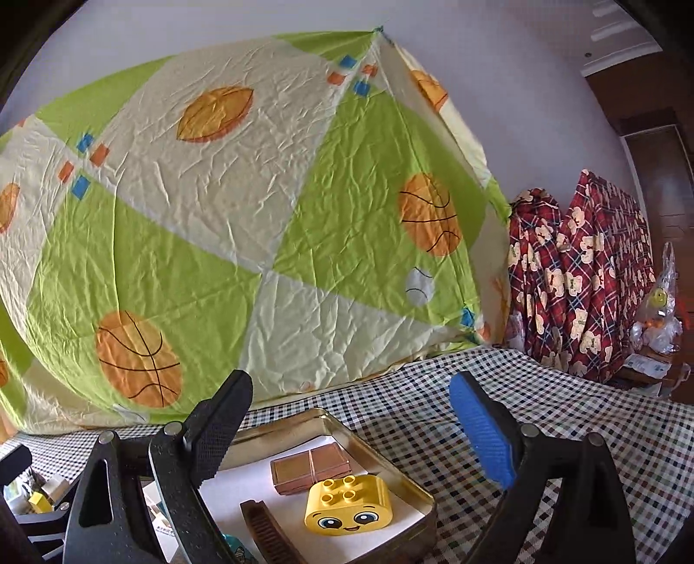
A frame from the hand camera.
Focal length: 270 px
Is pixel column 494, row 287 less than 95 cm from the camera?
Yes
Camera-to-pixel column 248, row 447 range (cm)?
Approximately 24.8 cm
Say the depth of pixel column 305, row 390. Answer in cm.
Approximately 40.7 cm
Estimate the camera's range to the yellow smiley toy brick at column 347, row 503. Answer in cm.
Approximately 13.9 cm
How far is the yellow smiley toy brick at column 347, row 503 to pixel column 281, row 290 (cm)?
Approximately 30.3 cm
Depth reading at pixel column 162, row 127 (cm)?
Approximately 30.0 cm
